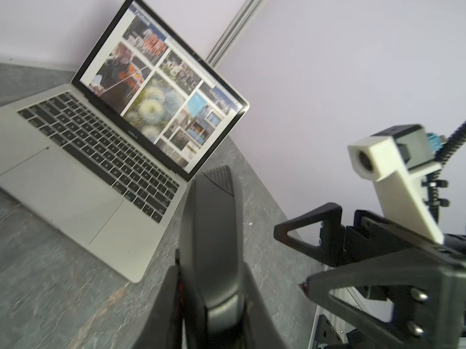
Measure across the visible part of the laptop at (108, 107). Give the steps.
True size ≈ 36.4 cm
Edge pixels: (32, 211), (168, 26)
Size in the image = √((168 − 32)² + (211 − 26)²) = 230 px
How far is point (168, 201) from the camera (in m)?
0.412
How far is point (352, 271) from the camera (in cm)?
13.0
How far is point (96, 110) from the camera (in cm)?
43.0
